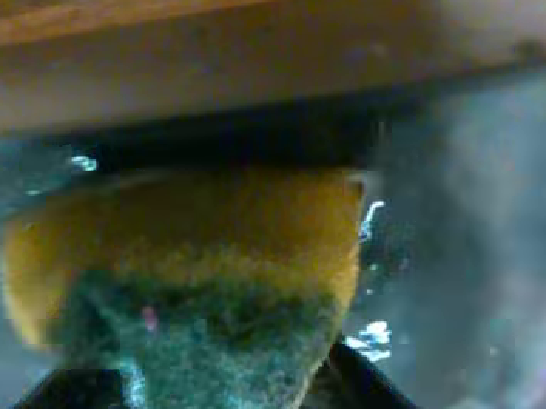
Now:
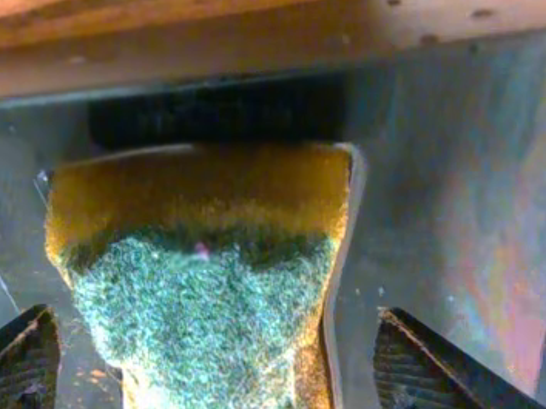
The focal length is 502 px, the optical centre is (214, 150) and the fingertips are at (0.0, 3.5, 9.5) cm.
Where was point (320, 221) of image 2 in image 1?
[322, 275]
